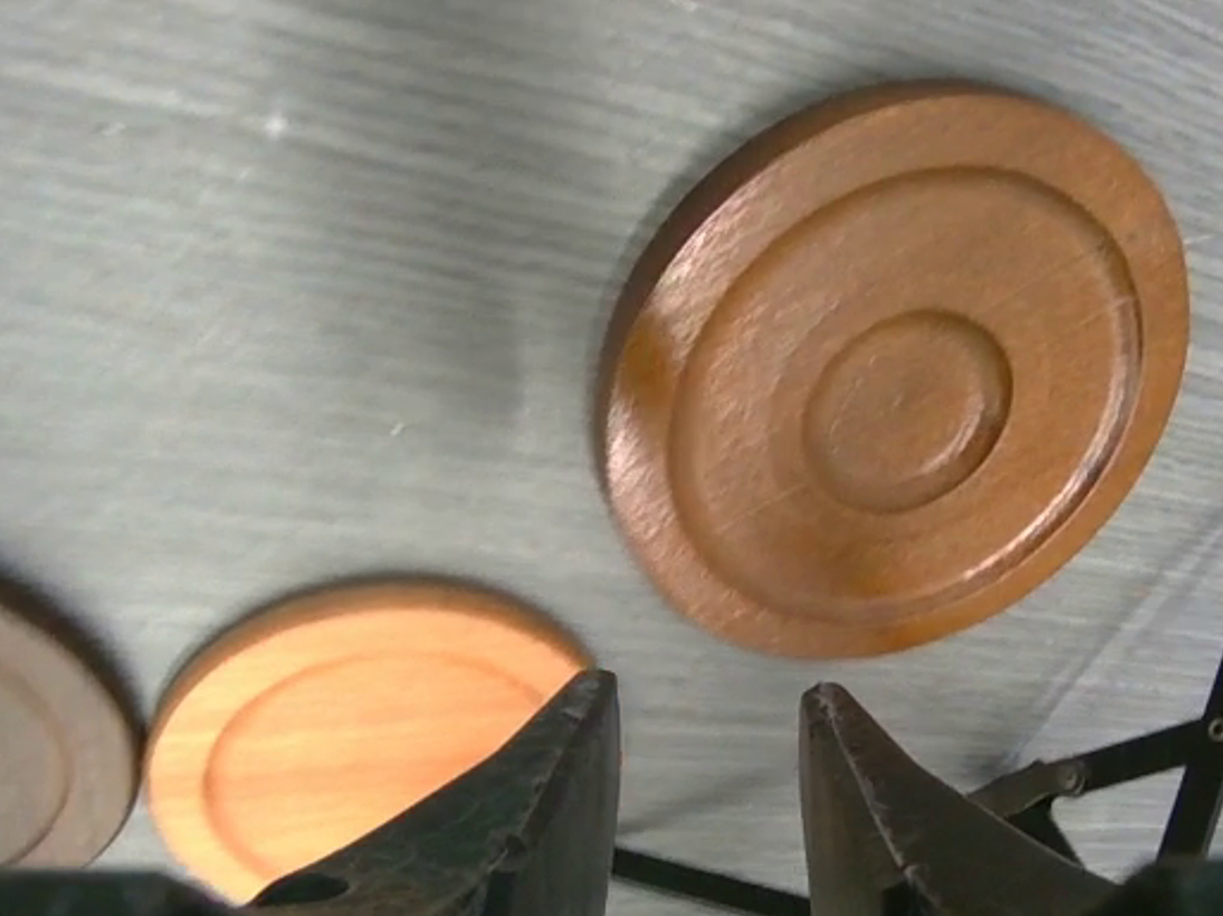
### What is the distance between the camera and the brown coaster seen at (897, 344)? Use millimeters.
Around 177 mm

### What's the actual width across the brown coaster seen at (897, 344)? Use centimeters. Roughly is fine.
Around 11 cm

